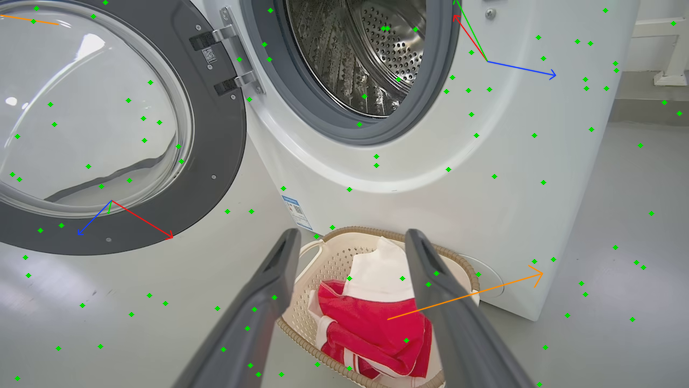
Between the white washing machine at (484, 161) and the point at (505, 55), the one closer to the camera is the point at (505, 55).
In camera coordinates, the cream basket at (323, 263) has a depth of 542 mm.
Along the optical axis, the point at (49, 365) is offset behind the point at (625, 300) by 257 mm.
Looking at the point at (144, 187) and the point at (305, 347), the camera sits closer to the point at (305, 347).
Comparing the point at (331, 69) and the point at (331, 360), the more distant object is the point at (331, 69).
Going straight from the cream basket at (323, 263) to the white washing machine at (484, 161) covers 352 mm.
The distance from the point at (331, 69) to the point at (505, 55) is 366 mm.
